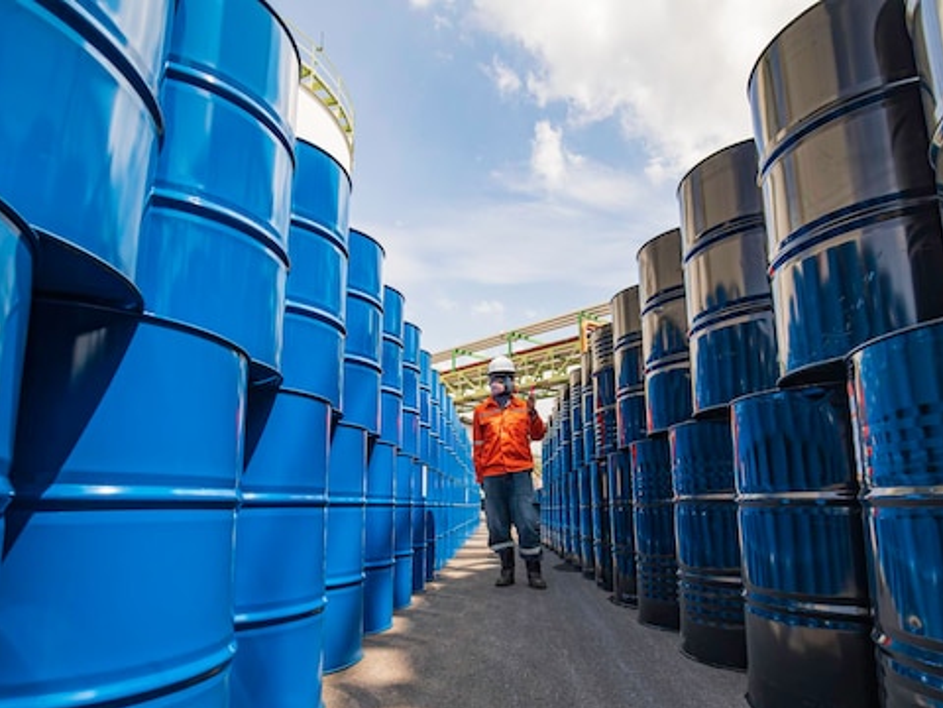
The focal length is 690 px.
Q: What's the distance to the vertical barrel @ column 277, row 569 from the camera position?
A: 185cm
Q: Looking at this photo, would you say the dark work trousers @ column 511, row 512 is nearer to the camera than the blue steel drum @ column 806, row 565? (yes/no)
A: No
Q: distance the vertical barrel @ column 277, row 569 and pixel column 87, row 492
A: 64cm
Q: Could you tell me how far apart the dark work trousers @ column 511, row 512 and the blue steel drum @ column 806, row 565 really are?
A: 255cm
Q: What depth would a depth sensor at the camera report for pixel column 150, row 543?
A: 135cm
